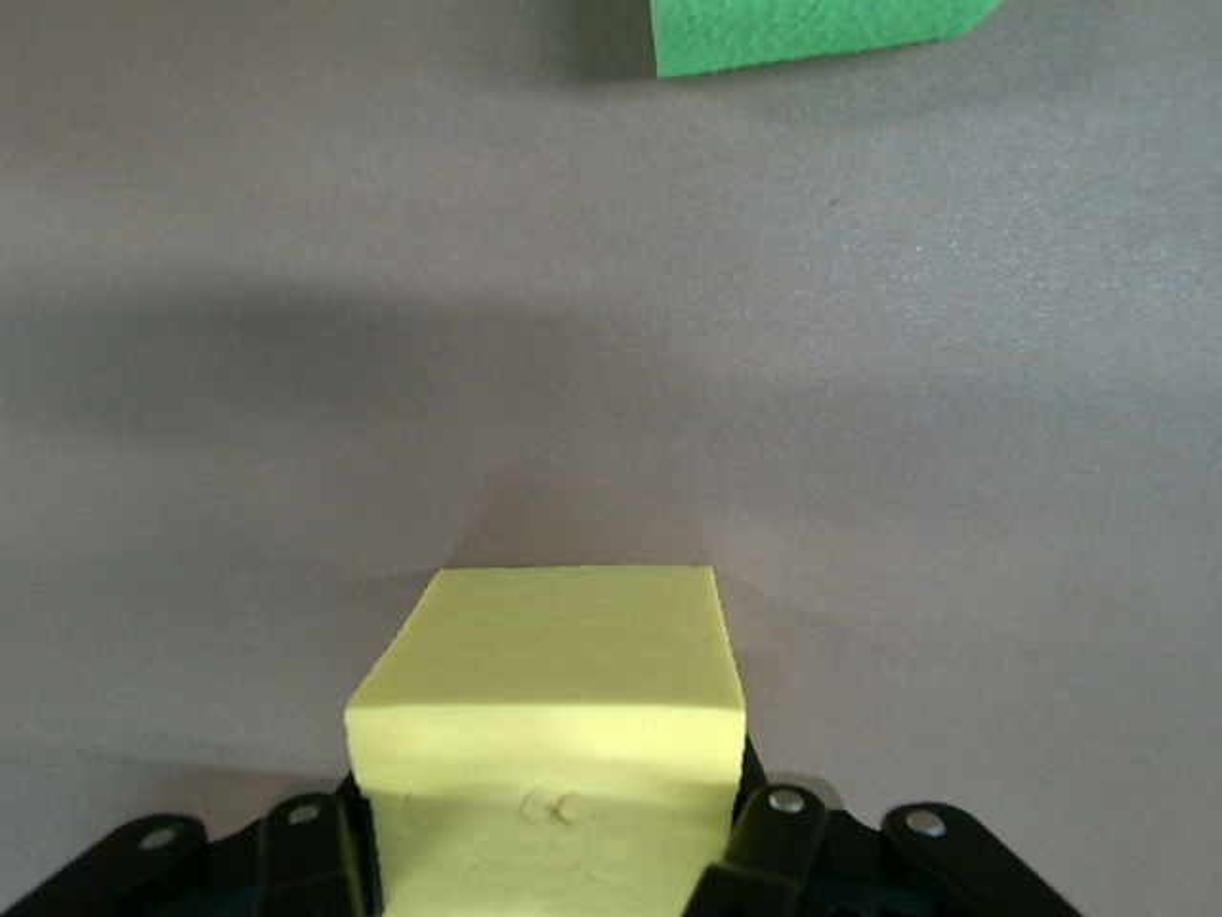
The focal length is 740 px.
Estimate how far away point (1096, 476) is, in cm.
15.9
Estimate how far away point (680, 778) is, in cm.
11.1
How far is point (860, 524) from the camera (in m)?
0.164
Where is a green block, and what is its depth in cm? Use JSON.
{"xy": [701, 37], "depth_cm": 12.4}
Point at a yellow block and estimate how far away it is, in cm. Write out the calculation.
Location: (548, 721)
Endpoints: (348, 742), (743, 742)
Span in pixels = 743 - 348 = 395 px
Physical span ≈ 6.0 cm
Depth = focal length * physical span / span in pixels = 740 * 6.0 / 395 = 11.2 cm
